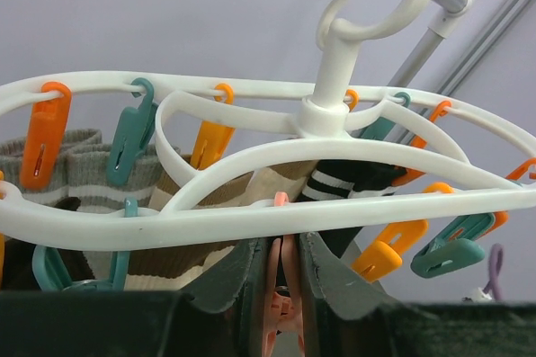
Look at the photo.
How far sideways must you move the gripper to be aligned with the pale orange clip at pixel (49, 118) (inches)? left 4.2 inches
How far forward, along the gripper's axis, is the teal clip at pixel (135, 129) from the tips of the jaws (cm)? 4.7 centimeters
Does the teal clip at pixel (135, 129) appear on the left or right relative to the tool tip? left
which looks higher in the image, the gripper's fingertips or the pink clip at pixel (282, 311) the gripper's fingertips
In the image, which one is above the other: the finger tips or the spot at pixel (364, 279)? the finger tips
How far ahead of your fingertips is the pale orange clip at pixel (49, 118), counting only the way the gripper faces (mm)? 39 millimeters
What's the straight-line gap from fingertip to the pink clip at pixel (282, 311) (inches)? 1.4 inches
